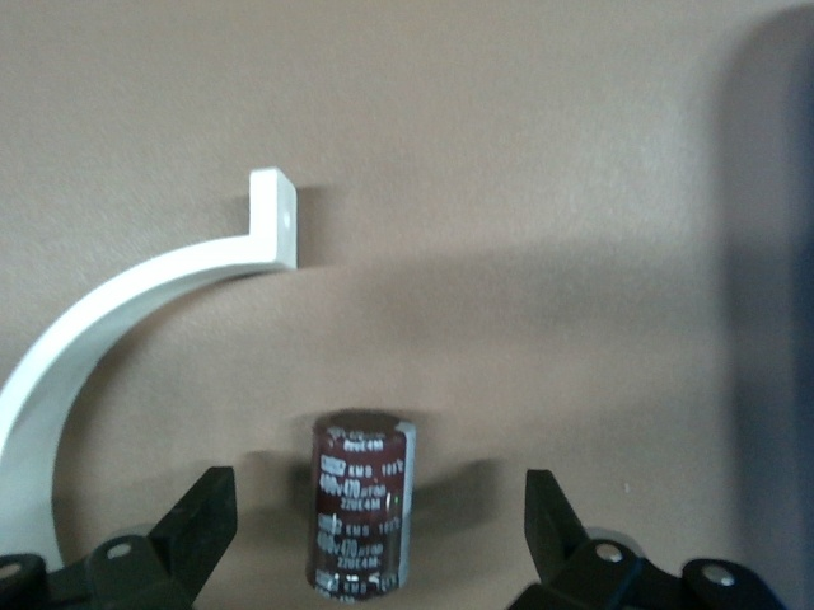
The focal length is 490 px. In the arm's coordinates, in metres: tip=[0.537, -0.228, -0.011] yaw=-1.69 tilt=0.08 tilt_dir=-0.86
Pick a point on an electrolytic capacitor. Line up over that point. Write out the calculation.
Electrolytic capacitor: at (361, 498)
Spot straight below the gripper: (380, 496)
Error right in the picture ≈ -0.005 m
Error up in the picture ≈ 0.014 m
Picture right, in the arm's axes = (cos(yaw), sin(yaw)) = (cos(-1.69), sin(-1.69)) = (-0.119, -0.993)
Picture up, in the arm's axes = (-sin(yaw), cos(yaw)) = (0.993, -0.119)
Move = error right × picture right + error up × picture up = -0.005 × (-0.119, -0.993) + 0.014 × (0.993, -0.119) = (0.014, 0.003) m
Target = tip + move = (0.537, -0.228) + (0.014, 0.003) = (0.551, -0.225) m
Length of the move = √(0.014² + 0.003²) = 0.014 m
Lined up before moving (within 0.02 m)? 0.014 < 0.02, so yes
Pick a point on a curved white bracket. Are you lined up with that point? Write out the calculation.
Curved white bracket: at (89, 331)
Spot straight below the gripper: (380, 496)
Error right in the picture ≈ -0.078 m
Error up in the picture ≈ 0.059 m
Picture right, in the arm's axes = (cos(yaw), sin(yaw)) = (cos(-1.69), sin(-1.69)) = (-0.119, -0.993)
Picture up, in the arm's axes = (-sin(yaw), cos(yaw)) = (0.993, -0.119)
Move = error right × picture right + error up × picture up = -0.078 × (-0.119, -0.993) + 0.059 × (0.993, -0.119) = (0.068, 0.070) m
Target = tip + move = (0.537, -0.228) + (0.068, 0.070) = (0.605, -0.158) m
Length of the move = √(0.068² + 0.070²) = 0.098 m
Lined up (within 0.02 m)? 0.098 ≥ 0.02, so no
